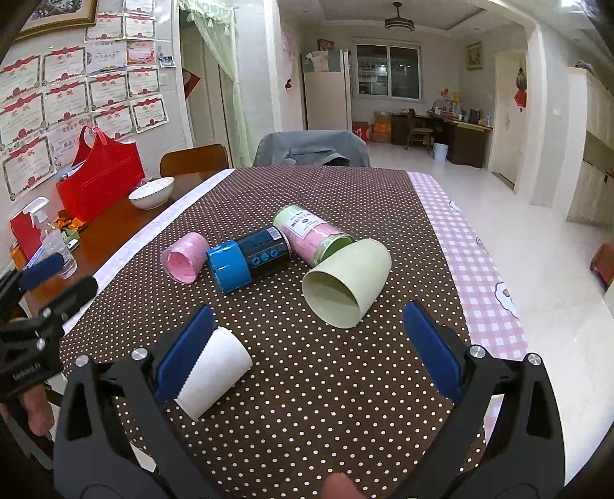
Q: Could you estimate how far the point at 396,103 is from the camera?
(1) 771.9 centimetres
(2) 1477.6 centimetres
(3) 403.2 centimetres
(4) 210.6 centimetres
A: 3
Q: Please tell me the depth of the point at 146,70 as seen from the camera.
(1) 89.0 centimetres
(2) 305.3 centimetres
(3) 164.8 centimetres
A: 1
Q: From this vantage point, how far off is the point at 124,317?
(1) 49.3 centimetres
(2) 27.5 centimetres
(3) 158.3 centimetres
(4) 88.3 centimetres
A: 2
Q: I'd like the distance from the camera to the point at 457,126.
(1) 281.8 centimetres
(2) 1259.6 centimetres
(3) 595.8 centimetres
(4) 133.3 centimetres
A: 1
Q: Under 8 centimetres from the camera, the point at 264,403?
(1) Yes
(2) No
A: 2
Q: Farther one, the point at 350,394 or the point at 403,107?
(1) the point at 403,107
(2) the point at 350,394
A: 1
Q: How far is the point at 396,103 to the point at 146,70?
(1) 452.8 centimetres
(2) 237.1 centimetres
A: 1
